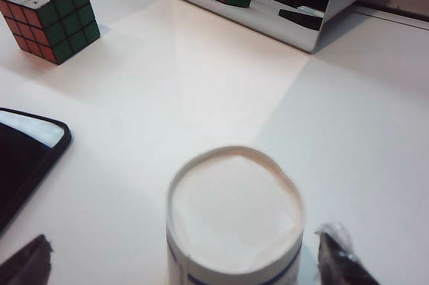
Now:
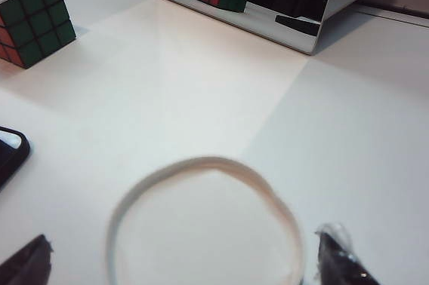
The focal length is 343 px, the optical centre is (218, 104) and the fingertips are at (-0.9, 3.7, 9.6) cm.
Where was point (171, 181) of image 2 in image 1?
[207, 164]
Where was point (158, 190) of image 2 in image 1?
[198, 172]
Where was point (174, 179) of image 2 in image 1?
[208, 163]
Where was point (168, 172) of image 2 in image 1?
[203, 157]
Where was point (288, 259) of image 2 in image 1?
[292, 217]
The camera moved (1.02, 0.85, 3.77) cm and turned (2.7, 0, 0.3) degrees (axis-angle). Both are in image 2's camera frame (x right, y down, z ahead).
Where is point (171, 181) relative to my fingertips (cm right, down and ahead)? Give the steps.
Match in image 1: (207, 164)
Lens distortion: small
Corrected for the turn = (207, 164) rotated by (-2.7, 0, -0.3) degrees = (207, 181)
Shift in x = 207 - 171 = 36 px
Pixels from centre = 207 - 218 = -11 px
Depth = (focal length × move right - pixels from centre × move ahead) / shift = (343 × 1.02 - (-11) × 3.77) / 36 = (349.86 - (-41.47)) / 36 = 391.33 / 36 = 10.9 cm
Right of the camera = (x - centre x) × depth / focal length = (171 - 218) × 10.9 / 343 = -1.5 cm
Down from the camera = (y - centre y) × depth / focal length = (181 - 104) × 10.9 / 343 = 2.4 cm
Offset = (right, down, depth) - fingertips = (-1.5, 2.4, 10.9) - (-0.9, 3.7, 9.6) = (-0.6, -1.3, 1.3) cm
Between the fingers? no
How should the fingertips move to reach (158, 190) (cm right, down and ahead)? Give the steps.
Match in image 1: (198, 172)
Lens distortion: small
Corrected for the turn = (198, 172) rotated by (-2.7, 0, -0.3) degrees = (198, 189)
Shift in x = 198 - 158 = 40 px
Pixels from centre = 198 - 218 = -20 px
Depth = (focal length × move right - pixels from centre × move ahead) / shift = (343 × 1.02 - (-20) × 3.77) / 40 = (349.86 - (-75.4)) / 40 = 425.26 / 40 = 10.6 cm
Right of the camera = (x - centre x) × depth / focal length = (158 - 218) × 10.6 / 343 = -1.9 cm
Down from the camera = (y - centre y) × depth / focal length = (190 - 104) × 10.6 / 343 = 2.7 cm
Offset = (right, down, depth) - fingertips = (-1.9, 2.7, 10.6) - (-0.9, 3.7, 9.6) = (-1.0, -1.0, 1.0) cm
Between the fingers? maybe
